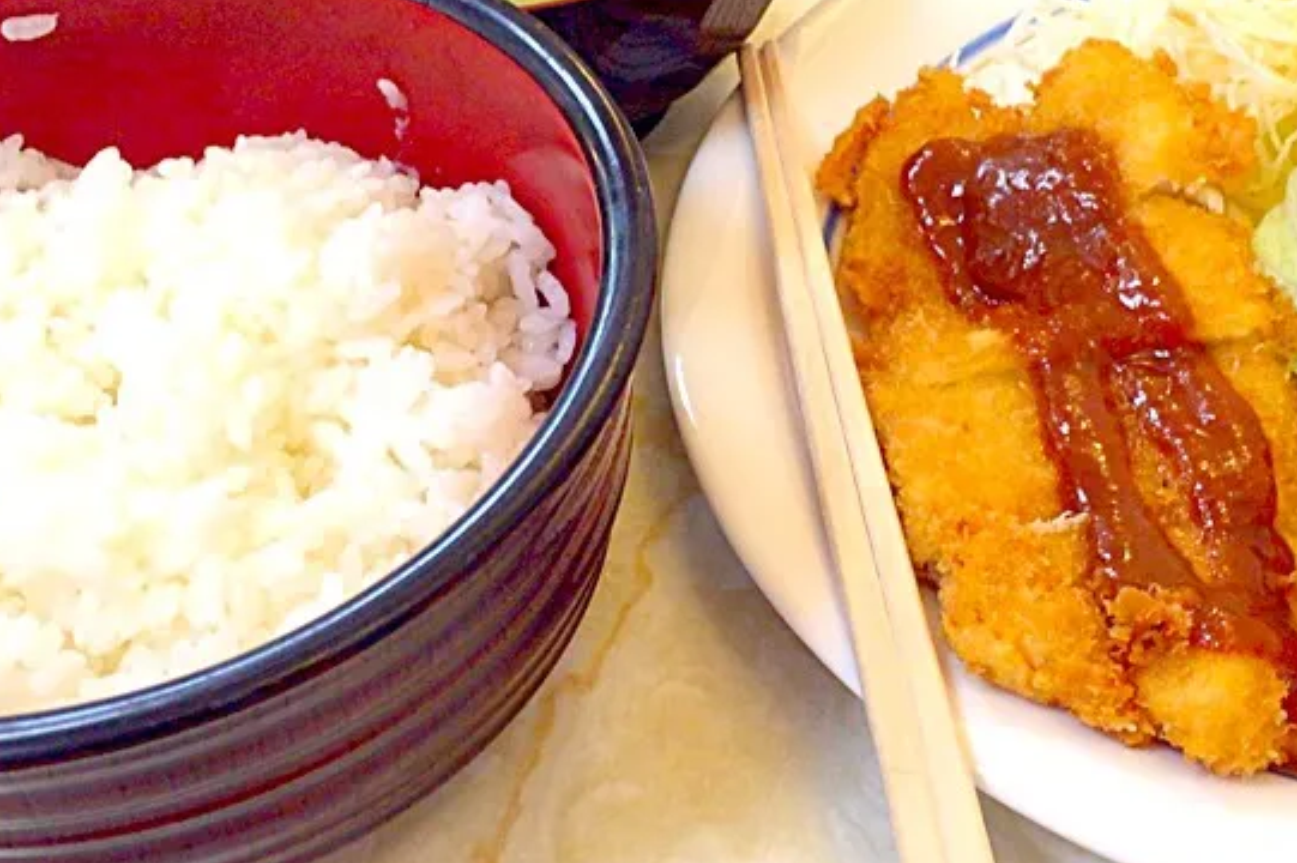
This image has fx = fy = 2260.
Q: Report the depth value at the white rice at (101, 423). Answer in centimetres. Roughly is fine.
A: 30 centimetres
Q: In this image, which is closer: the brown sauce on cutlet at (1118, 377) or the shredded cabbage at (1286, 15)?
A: the brown sauce on cutlet
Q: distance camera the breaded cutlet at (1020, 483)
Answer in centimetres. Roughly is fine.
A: 32 centimetres
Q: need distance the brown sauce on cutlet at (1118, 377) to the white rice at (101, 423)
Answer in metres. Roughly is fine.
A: 0.15 metres
